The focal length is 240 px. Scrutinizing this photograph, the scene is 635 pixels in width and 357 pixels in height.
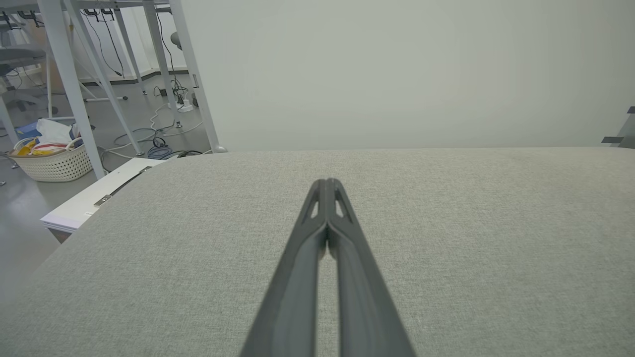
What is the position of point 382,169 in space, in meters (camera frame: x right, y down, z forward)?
(0.107, -0.002, 0.393)

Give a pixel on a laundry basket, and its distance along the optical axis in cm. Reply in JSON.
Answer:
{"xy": [49, 158], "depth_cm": 98.3}

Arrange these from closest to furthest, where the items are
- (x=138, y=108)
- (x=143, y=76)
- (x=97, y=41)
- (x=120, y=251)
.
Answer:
(x=120, y=251), (x=138, y=108), (x=97, y=41), (x=143, y=76)

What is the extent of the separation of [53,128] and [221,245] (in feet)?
4.833

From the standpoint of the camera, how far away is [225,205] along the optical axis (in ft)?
1.094

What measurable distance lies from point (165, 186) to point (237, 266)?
0.227 meters

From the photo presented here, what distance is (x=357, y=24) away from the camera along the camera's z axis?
53.4 cm

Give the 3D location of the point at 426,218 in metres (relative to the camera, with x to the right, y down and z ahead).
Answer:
(0.134, 0.059, 0.294)

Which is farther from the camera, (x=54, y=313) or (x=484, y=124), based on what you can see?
(x=484, y=124)

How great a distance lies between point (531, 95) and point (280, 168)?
2.197ft

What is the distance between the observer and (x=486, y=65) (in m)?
0.564

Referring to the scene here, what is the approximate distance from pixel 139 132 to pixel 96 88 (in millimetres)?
1596

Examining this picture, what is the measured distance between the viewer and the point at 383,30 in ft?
1.762

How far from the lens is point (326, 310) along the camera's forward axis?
21.1 cm

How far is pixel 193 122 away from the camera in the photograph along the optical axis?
1.624 m

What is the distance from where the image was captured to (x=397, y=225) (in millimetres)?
286

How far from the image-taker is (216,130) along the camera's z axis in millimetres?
724

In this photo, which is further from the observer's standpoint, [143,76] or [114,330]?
[143,76]
